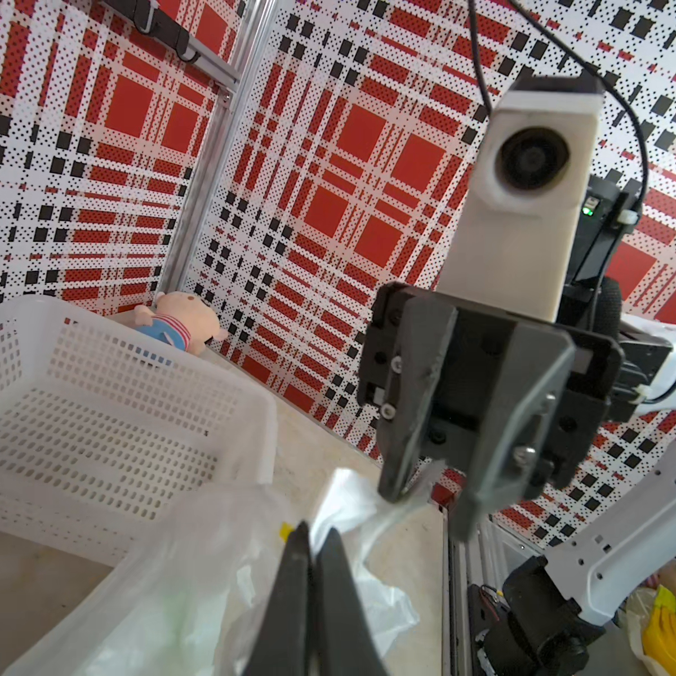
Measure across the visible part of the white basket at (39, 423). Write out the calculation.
Actual span ≈ 25.4 cm
Opposite edges: (12, 534), (85, 310)
Apparent span = √((85 − 12)² + (534 − 310)²) = 236 px
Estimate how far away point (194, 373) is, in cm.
52.9
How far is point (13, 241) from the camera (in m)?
0.532
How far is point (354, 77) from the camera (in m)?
0.665
